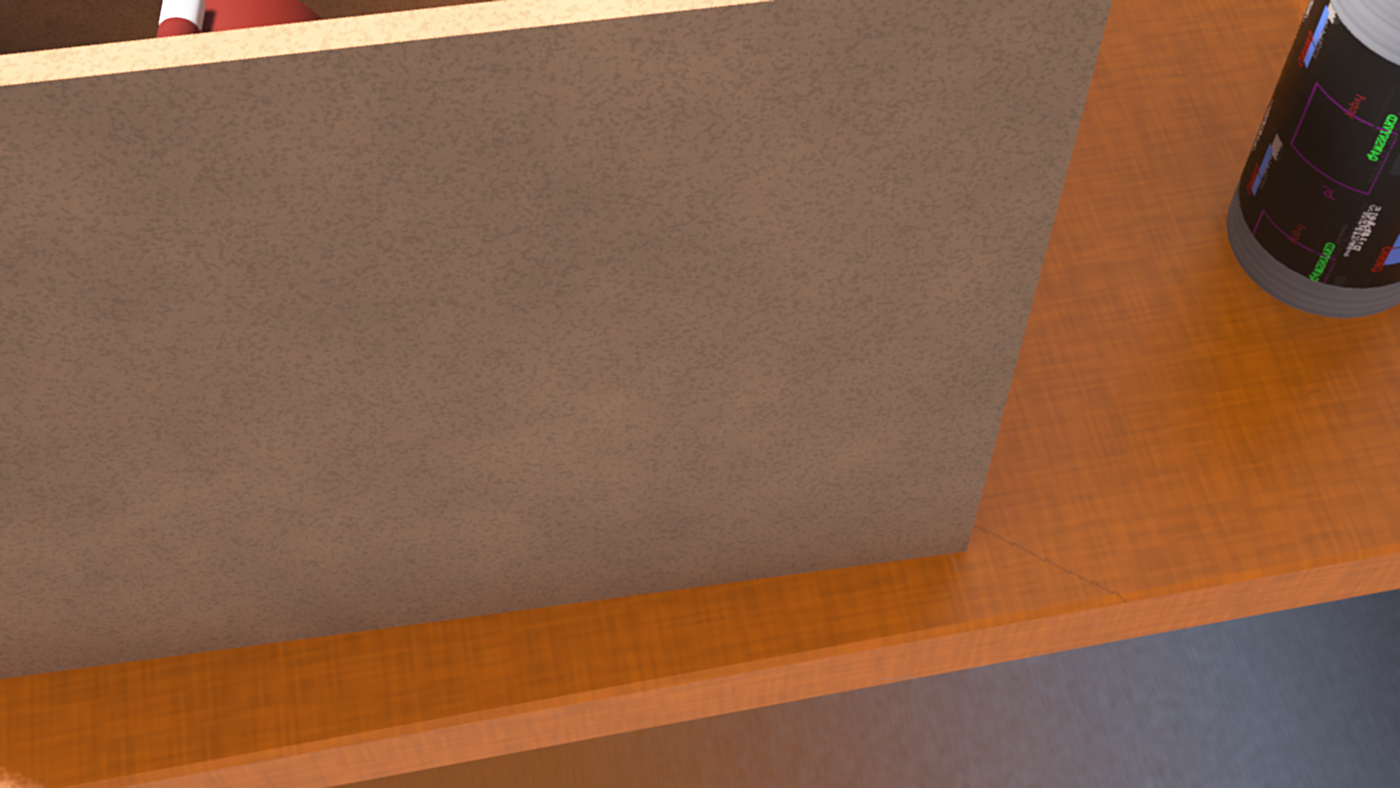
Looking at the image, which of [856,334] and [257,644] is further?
[257,644]

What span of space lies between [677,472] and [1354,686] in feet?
2.802

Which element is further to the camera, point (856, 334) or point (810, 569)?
point (810, 569)

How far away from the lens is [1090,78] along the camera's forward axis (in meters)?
0.336

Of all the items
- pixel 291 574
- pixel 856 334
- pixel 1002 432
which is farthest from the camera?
pixel 1002 432

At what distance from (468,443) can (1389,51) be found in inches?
9.37

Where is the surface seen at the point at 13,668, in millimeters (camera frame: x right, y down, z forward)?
(-175, 70, 478)

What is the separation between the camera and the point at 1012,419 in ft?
1.706

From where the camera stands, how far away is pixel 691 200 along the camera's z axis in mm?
350

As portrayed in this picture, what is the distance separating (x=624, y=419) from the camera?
16.33 inches

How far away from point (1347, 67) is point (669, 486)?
197 millimetres

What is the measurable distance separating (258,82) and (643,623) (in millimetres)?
221

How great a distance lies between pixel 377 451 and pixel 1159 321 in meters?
0.240

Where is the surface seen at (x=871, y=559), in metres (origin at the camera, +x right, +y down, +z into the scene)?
(0.045, 0.044, 0.495)

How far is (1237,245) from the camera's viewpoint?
0.545 meters

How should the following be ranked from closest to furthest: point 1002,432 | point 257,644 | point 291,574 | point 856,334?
point 856,334
point 291,574
point 257,644
point 1002,432

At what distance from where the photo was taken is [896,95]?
13.07 inches

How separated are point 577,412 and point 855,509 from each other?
92mm

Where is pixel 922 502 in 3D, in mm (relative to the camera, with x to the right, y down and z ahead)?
(56, 27, 471)

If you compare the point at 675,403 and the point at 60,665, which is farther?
the point at 60,665

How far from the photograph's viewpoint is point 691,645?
19.12 inches

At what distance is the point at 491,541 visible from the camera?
45.6 centimetres

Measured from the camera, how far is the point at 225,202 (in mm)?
331
